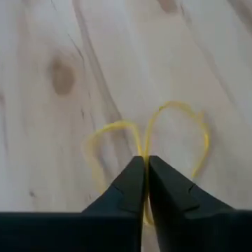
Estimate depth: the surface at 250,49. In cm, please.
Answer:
Approximately 17.7 cm
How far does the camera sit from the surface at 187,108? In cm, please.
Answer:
Approximately 15.9 cm
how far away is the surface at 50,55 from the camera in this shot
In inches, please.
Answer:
Approximately 7.3 in
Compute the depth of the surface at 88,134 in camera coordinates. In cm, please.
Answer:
Approximately 15.5 cm
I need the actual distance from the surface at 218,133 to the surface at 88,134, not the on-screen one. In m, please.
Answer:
Approximately 0.087 m
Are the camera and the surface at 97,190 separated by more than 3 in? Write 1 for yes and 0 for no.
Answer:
1
